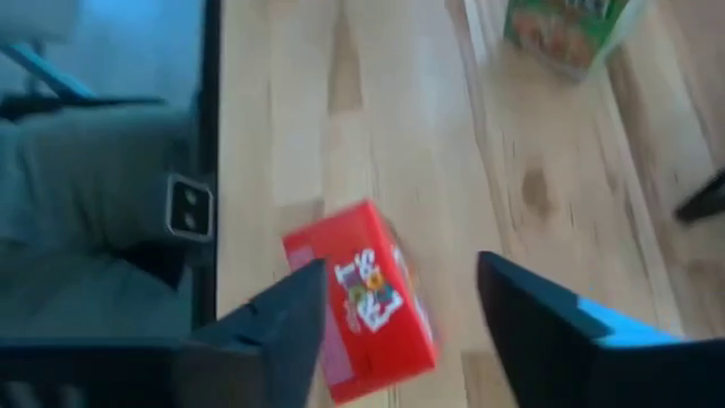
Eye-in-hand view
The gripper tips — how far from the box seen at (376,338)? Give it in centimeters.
4.1 cm
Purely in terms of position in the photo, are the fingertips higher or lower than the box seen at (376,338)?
higher
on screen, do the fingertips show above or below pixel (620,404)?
above
